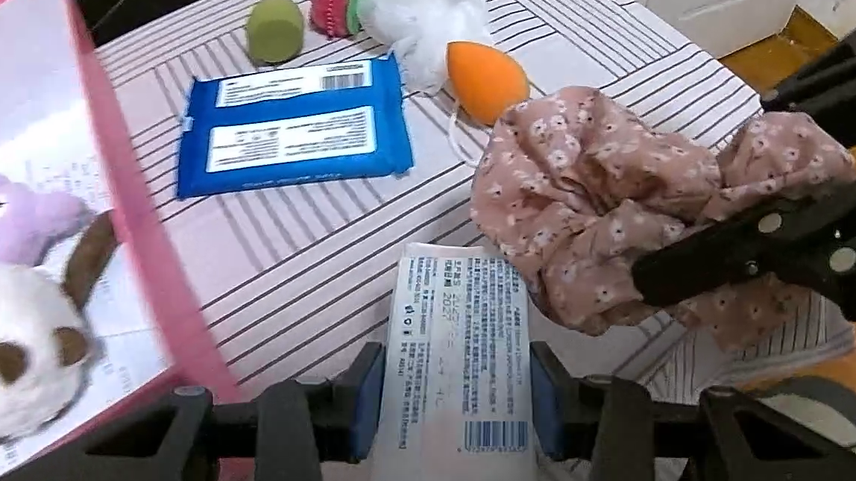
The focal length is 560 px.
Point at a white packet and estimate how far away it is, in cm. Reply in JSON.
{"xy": [454, 443], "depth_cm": 13.0}
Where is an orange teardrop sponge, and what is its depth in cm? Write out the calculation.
Position in the image: (488, 80)
Edge pixels: (456, 95), (508, 55)
Span in the image = √((508 − 456)² + (95 − 55)²) = 66 px
Physical span ≈ 3.5 cm
Depth = focal length × physical span ÷ span in the image = 560 × 3.5 ÷ 66 = 29.7 cm
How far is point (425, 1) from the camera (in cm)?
31.4
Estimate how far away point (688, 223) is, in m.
0.148
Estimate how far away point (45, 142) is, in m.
0.294
